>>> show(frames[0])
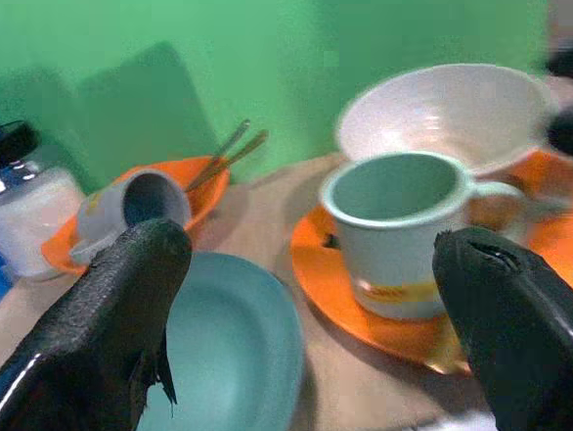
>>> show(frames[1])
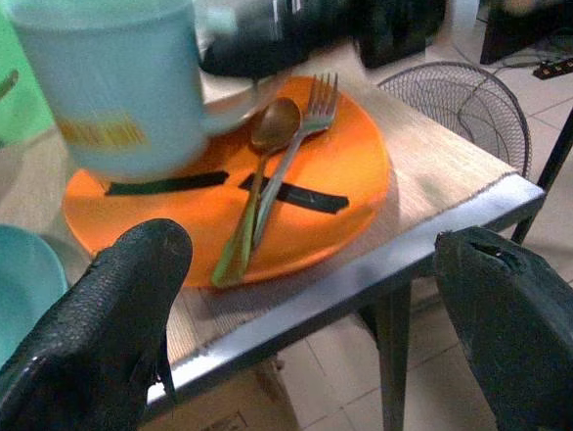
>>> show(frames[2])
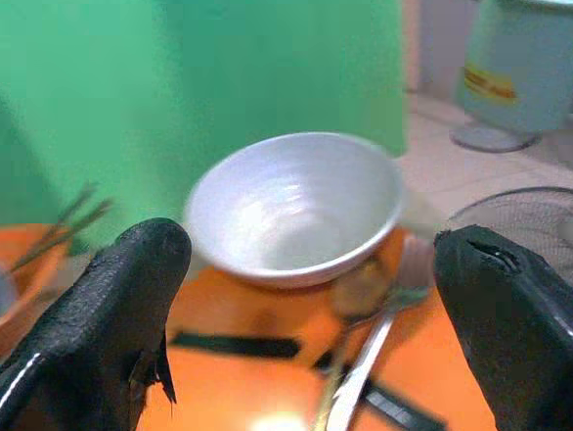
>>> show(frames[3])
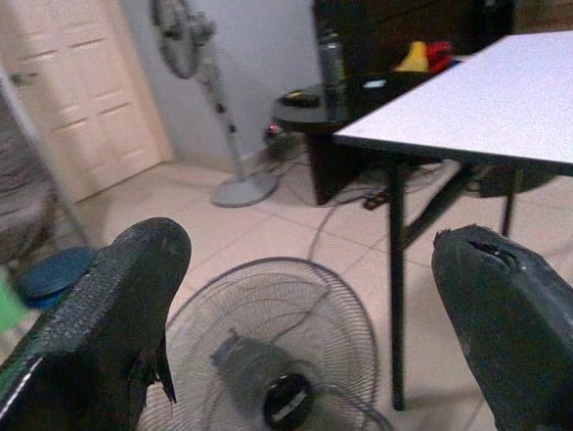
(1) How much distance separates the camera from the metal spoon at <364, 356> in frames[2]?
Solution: It's 23.9 centimeters away.
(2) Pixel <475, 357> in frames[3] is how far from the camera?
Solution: It's roughly 8.4 centimeters from the lens.
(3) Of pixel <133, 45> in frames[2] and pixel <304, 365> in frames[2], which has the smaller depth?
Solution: That's pixel <304, 365> in frames[2].
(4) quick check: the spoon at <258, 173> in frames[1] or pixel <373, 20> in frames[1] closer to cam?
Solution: Pixel <373, 20> in frames[1] is in front.
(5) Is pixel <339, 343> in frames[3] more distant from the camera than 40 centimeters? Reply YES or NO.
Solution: YES
